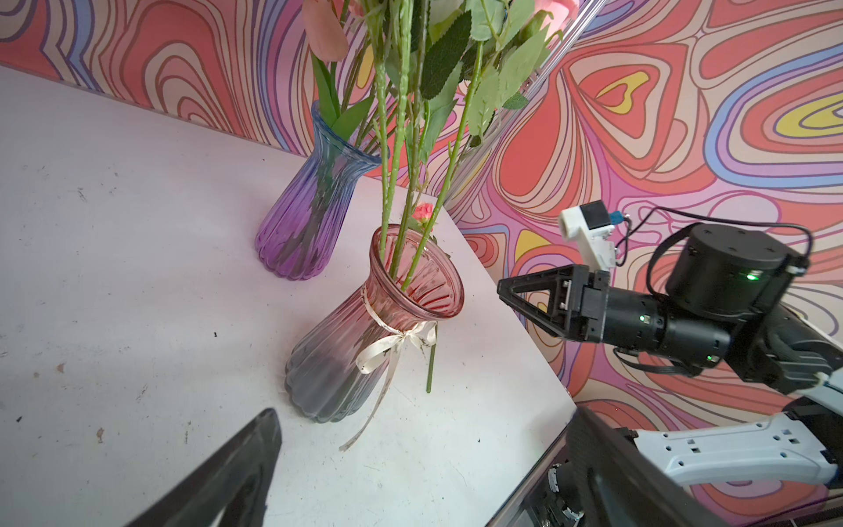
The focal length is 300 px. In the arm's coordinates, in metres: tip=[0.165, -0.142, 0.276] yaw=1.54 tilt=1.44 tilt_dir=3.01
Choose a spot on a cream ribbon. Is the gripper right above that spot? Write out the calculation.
Cream ribbon: pixel (384, 350)
Going straight down, the gripper lands: below the image
Offset right in the image: about 0.048 m
Offset up in the image: about 0.127 m
Image right, in the arm's axes = (cos(yaw), sin(yaw)) = (cos(1.54), sin(1.54)) = (0.031, 1.000)
Image up, in the arm's axes = (-sin(yaw), cos(yaw)) = (-1.000, 0.031)
Move = offset right * image right + offset up * image up = 0.048 * (0.031, 1.000) + 0.127 * (-1.000, 0.031) = (-0.126, 0.052) m
Target = tip + move = (0.165, -0.142) + (-0.126, 0.052) = (0.039, -0.090) m
Length of the move = sqrt((-0.126)^2 + 0.052^2) = 0.136 m
Lined up (within 0.02 m)? 0.136 >= 0.02, so no
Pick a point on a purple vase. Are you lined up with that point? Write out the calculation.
Purple vase: pixel (303, 224)
Going straight down, the gripper lands: below the image
Offset right in the image: about -0.065 m
Offset up in the image: about 0.293 m
Image right, in the arm's axes = (cos(yaw), sin(yaw)) = (cos(1.54), sin(1.54)) = (0.031, 1.000)
Image up, in the arm's axes = (-sin(yaw), cos(yaw)) = (-1.000, 0.031)
Move = offset right * image right + offset up * image up = -0.065 * (0.031, 1.000) + 0.293 * (-1.000, 0.031) = (-0.295, -0.056) m
Target = tip + move = (0.165, -0.142) + (-0.295, -0.056) = (-0.130, -0.198) m
Length of the move = sqrt((-0.295)^2 + (-0.056)^2) = 0.300 m
Lined up (within 0.02 m)? 0.300 >= 0.02, so no
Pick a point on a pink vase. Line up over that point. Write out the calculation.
Pink vase: pixel (329, 388)
Going straight down, the gripper lands: below the image
Offset right in the image: about 0.032 m
Offset up in the image: about 0.123 m
Image right, in the arm's axes = (cos(yaw), sin(yaw)) = (cos(1.54), sin(1.54)) = (0.031, 1.000)
Image up, in the arm's axes = (-sin(yaw), cos(yaw)) = (-1.000, 0.031)
Move = offset right * image right + offset up * image up = 0.032 * (0.031, 1.000) + 0.123 * (-1.000, 0.031) = (-0.122, 0.036) m
Target = tip + move = (0.165, -0.142) + (-0.122, 0.036) = (0.043, -0.106) m
Length of the move = sqrt((-0.122)^2 + 0.036^2) = 0.127 m
Lined up already (within 0.02 m)? 0.127 >= 0.02, so no
